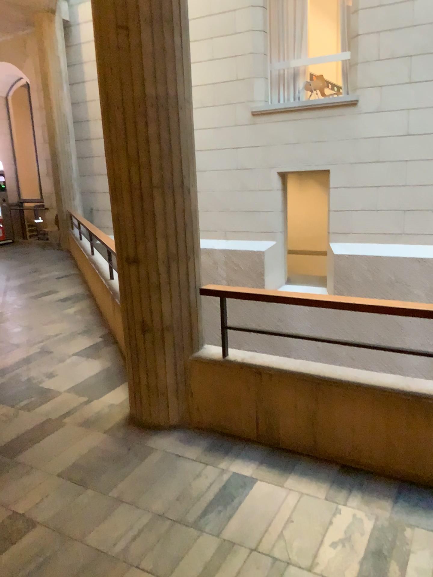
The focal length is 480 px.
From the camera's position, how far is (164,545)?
7.00ft

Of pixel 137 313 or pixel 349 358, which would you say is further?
pixel 137 313

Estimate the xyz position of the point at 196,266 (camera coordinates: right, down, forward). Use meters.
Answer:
(-0.13, -0.10, 3.11)

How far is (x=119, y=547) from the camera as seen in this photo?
6.99ft

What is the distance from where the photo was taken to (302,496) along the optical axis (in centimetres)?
241

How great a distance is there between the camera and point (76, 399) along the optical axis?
354 centimetres

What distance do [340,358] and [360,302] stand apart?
37 cm

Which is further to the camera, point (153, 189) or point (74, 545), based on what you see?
point (153, 189)

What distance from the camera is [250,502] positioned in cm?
238

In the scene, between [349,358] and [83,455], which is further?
[83,455]

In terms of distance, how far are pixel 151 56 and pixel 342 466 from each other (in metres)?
2.47

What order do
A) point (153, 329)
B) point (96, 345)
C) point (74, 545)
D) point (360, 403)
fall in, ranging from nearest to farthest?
point (74, 545) → point (360, 403) → point (153, 329) → point (96, 345)

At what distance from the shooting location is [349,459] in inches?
104

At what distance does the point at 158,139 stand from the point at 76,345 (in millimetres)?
2545

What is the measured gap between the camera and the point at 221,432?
3020 mm

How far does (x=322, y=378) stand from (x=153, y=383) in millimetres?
1066

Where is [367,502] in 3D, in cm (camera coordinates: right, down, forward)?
(74, 108, 234)

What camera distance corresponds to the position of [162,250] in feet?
9.25

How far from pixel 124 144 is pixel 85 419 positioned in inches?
71.8

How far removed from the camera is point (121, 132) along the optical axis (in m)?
2.70

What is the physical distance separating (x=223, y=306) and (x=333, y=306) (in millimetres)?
721

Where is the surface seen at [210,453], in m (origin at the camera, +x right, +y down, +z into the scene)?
(-0.03, 1.00, 2.81)

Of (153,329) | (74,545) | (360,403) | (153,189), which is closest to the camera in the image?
(74,545)
